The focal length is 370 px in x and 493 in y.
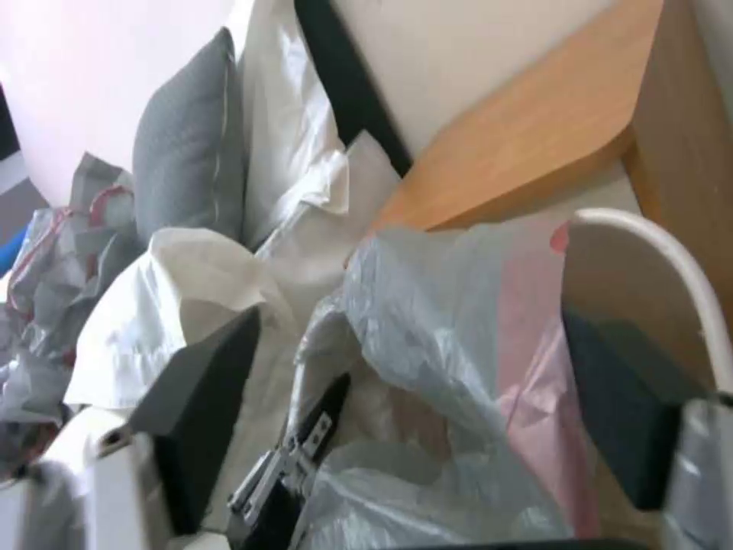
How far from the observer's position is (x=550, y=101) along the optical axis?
417 millimetres

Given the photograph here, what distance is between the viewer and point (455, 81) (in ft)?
2.255

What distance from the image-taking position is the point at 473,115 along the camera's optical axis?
629 millimetres

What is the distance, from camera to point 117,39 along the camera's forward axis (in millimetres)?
1048

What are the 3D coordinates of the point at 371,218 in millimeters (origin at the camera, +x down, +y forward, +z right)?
(-81, 706, 7)

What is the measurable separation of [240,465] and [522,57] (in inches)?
24.58

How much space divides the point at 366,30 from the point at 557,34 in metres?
0.352

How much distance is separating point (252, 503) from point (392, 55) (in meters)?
0.654

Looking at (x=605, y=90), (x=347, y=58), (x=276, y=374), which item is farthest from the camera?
(x=347, y=58)

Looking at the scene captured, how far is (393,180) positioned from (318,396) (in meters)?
0.486

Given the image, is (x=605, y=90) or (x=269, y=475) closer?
(x=269, y=475)

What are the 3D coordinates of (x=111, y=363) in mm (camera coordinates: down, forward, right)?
(77, 425, -295)

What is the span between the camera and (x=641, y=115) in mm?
294

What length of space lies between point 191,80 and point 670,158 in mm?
683

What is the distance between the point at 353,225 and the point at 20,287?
748mm

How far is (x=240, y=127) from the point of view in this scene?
69.1 cm

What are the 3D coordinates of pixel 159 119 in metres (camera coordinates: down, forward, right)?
(-0.212, 0.669, -0.377)

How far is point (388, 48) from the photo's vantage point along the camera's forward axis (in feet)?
2.389

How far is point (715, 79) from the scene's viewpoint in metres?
0.470

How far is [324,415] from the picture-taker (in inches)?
13.24

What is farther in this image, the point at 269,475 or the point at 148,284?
the point at 148,284

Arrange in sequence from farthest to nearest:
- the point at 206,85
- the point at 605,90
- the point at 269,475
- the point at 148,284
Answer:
the point at 206,85
the point at 148,284
the point at 605,90
the point at 269,475

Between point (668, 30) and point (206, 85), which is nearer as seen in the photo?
point (668, 30)
